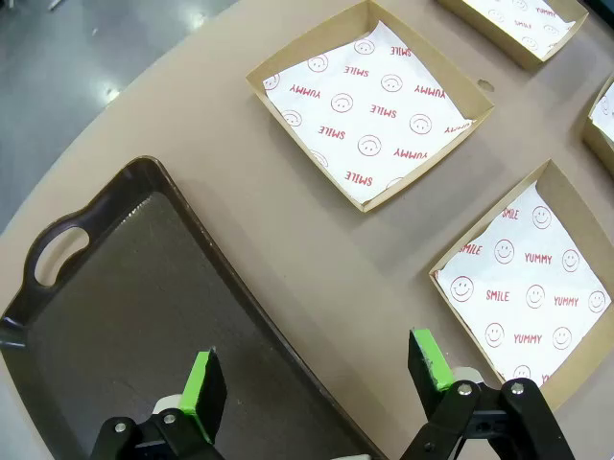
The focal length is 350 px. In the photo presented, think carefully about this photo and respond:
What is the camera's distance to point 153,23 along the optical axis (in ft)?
3.537

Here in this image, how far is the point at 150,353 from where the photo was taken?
0.252m

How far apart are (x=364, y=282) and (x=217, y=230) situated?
0.388 feet

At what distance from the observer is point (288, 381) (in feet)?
0.772

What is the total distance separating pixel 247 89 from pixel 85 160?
18.1cm

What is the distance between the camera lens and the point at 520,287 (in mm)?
225

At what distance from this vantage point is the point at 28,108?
3.723 feet

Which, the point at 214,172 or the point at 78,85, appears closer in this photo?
the point at 214,172

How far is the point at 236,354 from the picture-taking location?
24.3cm

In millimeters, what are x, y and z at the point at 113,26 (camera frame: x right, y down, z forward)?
(-818, -885, 1124)

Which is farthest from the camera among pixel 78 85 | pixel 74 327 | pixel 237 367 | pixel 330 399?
pixel 78 85

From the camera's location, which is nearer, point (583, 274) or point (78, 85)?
point (583, 274)

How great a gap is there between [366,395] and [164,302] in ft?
0.556

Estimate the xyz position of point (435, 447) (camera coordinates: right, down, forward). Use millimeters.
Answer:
(31, 52, 70)

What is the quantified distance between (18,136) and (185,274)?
153.1cm

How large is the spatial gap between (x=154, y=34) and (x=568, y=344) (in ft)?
4.680

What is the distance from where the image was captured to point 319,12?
0.944 feet

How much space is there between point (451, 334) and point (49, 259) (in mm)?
371

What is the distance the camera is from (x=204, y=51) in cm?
29.9

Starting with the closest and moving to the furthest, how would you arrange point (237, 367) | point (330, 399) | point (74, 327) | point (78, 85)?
1. point (330, 399)
2. point (237, 367)
3. point (74, 327)
4. point (78, 85)

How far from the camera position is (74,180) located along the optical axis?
29.8cm

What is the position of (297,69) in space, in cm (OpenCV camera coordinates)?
(-0.7, -14.0, 27.2)

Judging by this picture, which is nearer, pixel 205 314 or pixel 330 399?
pixel 330 399
